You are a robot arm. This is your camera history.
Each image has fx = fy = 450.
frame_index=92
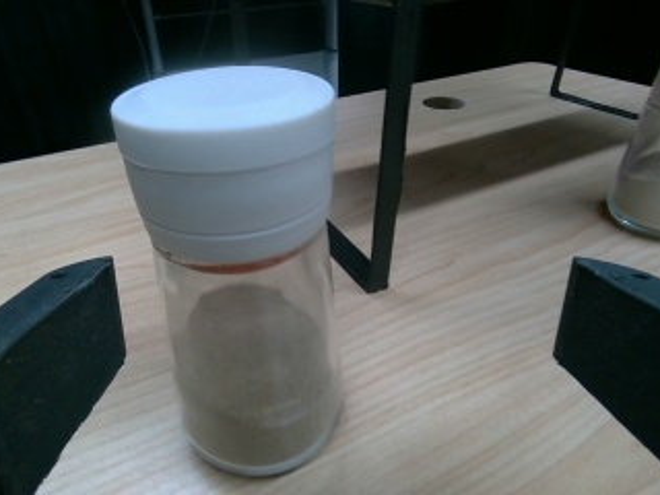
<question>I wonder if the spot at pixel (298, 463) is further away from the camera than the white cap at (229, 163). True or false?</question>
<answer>true</answer>
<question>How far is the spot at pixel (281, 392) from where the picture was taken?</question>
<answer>12.5 centimetres</answer>
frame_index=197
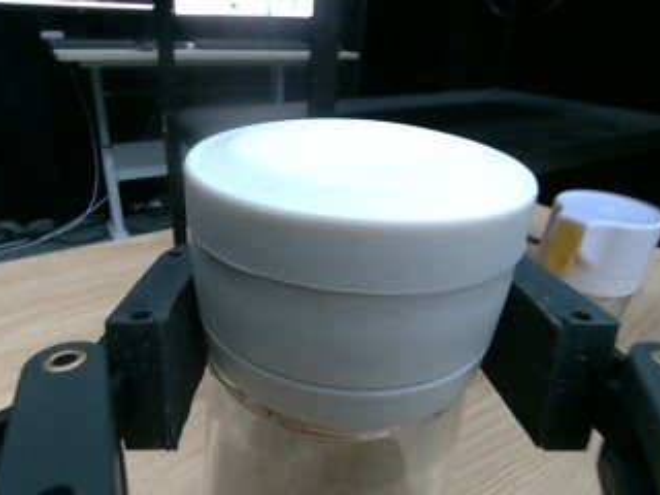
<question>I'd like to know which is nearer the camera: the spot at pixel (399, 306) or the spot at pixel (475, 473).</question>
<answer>the spot at pixel (399, 306)</answer>
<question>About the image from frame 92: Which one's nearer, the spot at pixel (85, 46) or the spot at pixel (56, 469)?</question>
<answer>the spot at pixel (56, 469)</answer>
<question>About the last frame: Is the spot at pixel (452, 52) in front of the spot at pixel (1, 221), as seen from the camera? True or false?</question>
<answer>true</answer>
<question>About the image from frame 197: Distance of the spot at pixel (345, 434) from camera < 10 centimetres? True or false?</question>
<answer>true</answer>
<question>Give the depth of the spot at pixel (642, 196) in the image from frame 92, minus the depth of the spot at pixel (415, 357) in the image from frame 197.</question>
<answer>19.1 centimetres</answer>
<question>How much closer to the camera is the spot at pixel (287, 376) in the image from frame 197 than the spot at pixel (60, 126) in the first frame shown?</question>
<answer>159.6 centimetres</answer>
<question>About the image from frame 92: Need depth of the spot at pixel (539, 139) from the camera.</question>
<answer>37.7 centimetres</answer>
